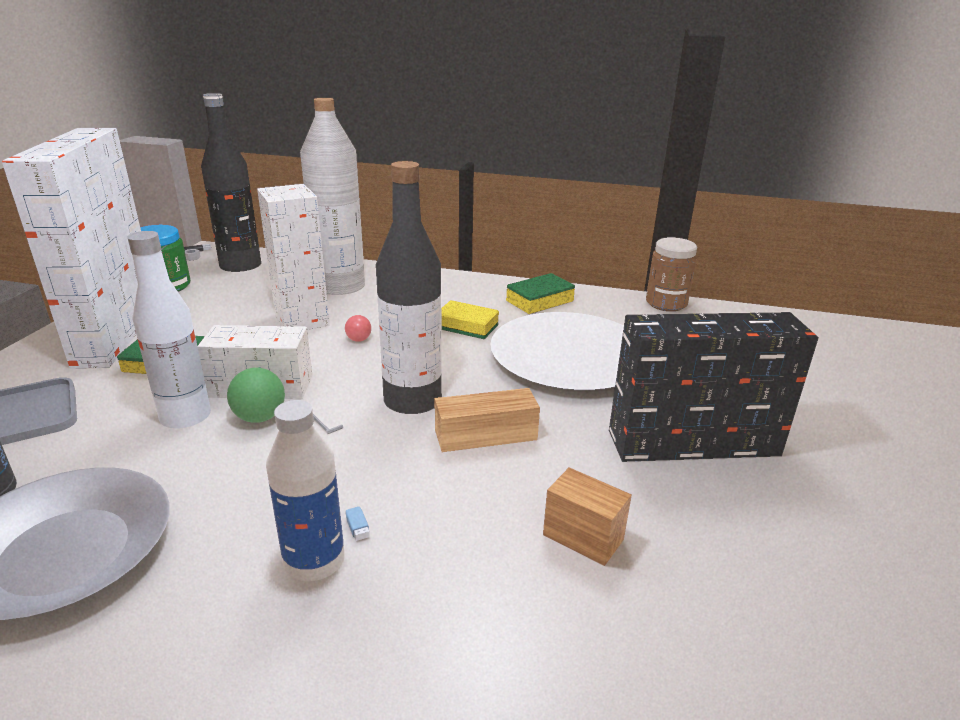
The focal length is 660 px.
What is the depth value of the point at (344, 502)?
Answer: 69.3 centimetres.
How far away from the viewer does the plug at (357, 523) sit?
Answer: 65.0 centimetres.
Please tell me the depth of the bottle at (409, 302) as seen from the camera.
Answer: 76.0 centimetres.
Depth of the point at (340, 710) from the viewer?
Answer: 49.6 centimetres.
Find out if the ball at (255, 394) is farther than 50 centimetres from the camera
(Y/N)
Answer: Y.
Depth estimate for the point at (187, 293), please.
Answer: 113.7 centimetres.
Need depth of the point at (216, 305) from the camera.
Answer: 109.8 centimetres.
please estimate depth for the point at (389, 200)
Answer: 471.6 centimetres.
